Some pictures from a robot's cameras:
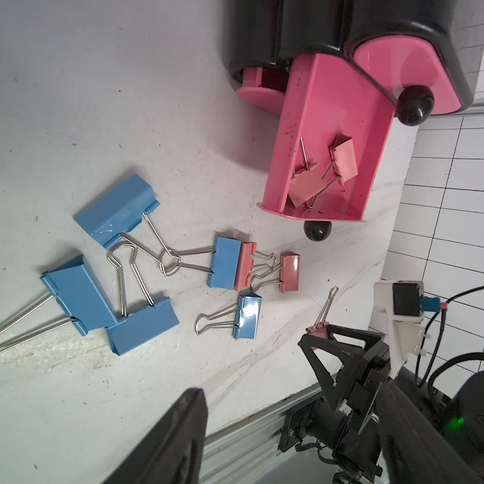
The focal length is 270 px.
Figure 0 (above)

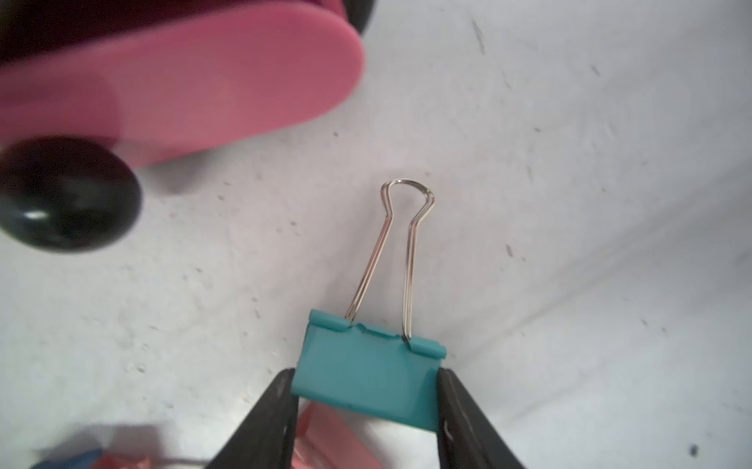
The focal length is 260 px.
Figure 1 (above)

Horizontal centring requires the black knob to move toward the right.
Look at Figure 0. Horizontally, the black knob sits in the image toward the right.
